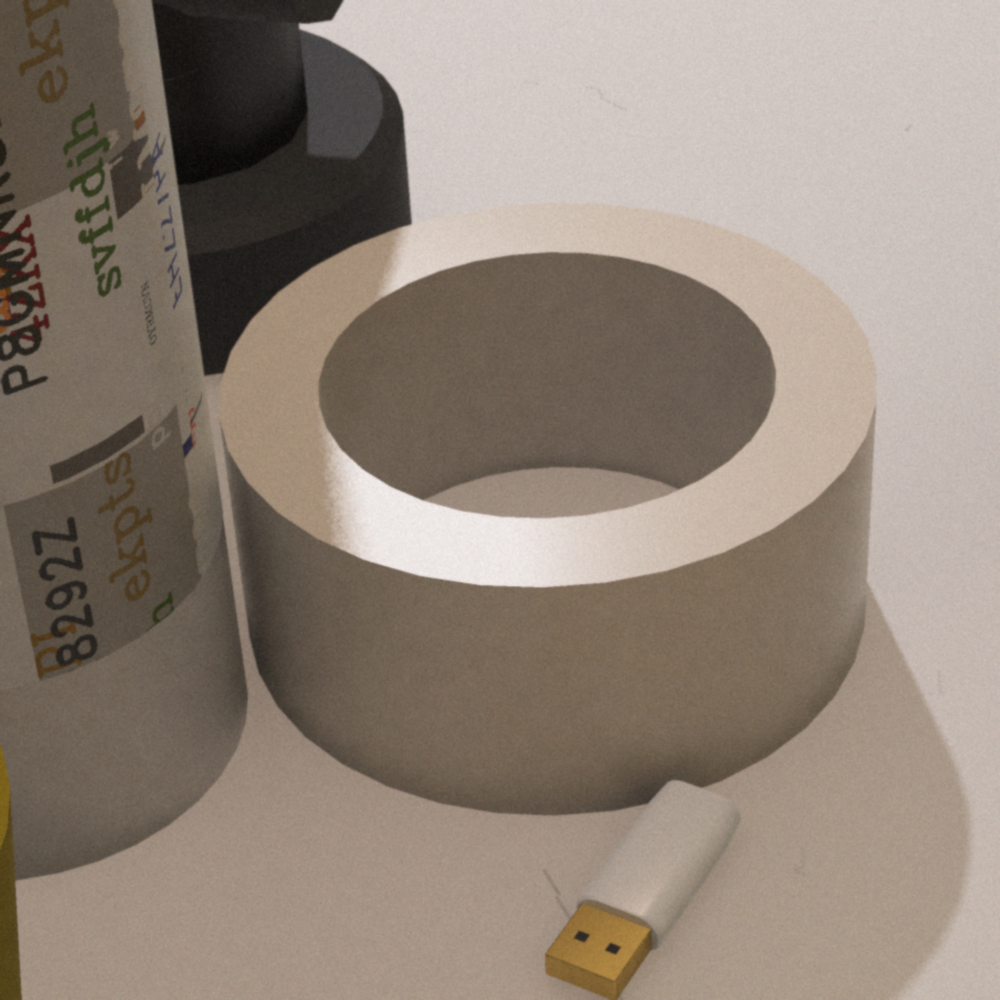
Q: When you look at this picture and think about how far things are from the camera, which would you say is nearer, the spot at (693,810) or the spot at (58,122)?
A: the spot at (58,122)
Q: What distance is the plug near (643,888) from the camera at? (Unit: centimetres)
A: 40.1 centimetres
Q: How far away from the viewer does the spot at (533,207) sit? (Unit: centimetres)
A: 48.0 centimetres
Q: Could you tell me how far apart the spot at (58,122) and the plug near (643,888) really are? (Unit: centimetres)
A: 14.5 centimetres
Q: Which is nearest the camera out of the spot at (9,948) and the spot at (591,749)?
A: the spot at (9,948)
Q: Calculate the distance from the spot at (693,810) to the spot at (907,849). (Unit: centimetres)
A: 3.4 centimetres
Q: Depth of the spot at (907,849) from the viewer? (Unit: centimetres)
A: 41.6 centimetres
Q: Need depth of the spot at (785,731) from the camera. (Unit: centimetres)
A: 43.4 centimetres
